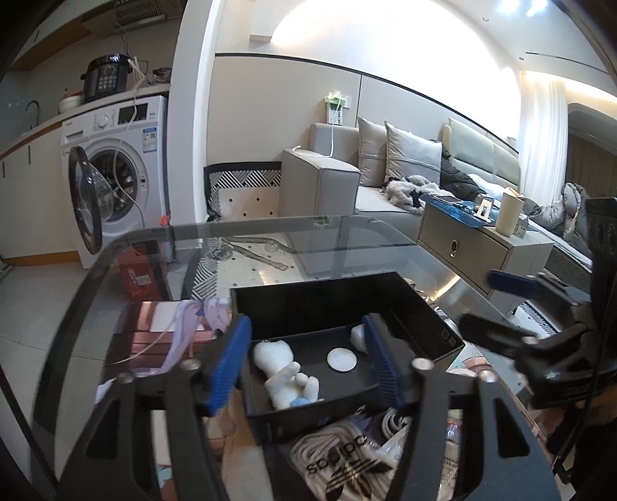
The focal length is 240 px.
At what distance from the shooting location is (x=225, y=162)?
1.425m

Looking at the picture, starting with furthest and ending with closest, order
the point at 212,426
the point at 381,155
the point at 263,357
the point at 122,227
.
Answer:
1. the point at 381,155
2. the point at 122,227
3. the point at 263,357
4. the point at 212,426

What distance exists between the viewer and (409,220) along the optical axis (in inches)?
43.03

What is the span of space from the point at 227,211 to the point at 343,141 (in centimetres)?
94.5

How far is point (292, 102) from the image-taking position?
1354 millimetres

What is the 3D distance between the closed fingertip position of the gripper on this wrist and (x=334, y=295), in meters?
0.109

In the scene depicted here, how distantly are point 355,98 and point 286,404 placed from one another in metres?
1.846

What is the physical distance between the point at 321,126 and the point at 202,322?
1483 mm

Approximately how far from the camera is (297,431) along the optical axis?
0.132 metres

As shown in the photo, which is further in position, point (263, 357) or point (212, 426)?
point (263, 357)

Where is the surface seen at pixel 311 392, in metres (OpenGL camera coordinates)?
(0.004, -0.105, -0.161)

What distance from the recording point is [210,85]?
3.729ft

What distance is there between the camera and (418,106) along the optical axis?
5.147ft

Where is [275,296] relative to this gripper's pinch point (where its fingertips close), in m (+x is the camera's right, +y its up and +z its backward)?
(-0.029, -0.003, -0.084)

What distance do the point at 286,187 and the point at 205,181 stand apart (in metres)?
0.518

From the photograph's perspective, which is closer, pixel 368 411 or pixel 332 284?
pixel 368 411

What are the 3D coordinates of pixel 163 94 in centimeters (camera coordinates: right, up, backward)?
(-63.8, 72.3, -72.5)

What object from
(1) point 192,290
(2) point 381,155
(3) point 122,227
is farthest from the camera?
(2) point 381,155

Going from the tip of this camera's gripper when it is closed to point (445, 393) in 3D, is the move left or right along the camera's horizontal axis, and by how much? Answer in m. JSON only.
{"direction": "right", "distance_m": 0.044}

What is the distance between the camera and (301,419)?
0.121m

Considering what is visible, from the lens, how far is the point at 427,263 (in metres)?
0.439

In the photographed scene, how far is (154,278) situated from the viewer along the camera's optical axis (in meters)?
0.314

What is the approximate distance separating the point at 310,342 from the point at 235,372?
16.6 centimetres

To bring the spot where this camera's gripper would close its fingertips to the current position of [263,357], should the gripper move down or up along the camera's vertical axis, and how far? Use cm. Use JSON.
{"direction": "down", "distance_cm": 5.6}

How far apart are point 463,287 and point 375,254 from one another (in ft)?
0.638

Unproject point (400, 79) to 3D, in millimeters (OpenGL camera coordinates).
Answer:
(774, 1463, -1436)

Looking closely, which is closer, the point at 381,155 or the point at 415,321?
the point at 415,321
